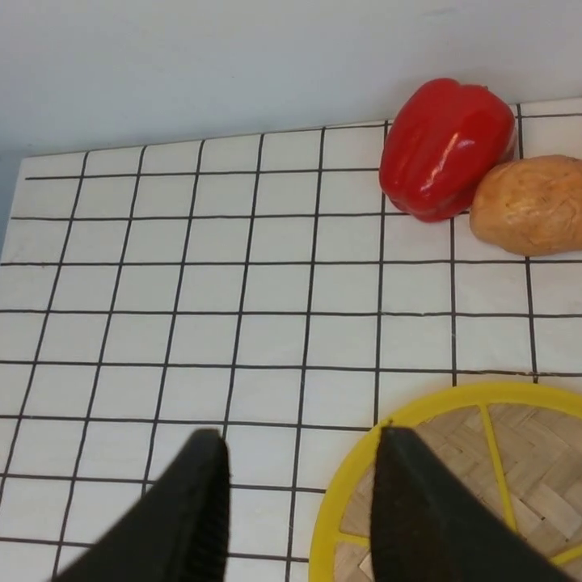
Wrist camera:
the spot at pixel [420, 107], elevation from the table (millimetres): 66
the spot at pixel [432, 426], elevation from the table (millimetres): 17
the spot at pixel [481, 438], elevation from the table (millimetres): 20
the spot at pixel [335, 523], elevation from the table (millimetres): 16
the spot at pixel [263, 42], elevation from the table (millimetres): 83
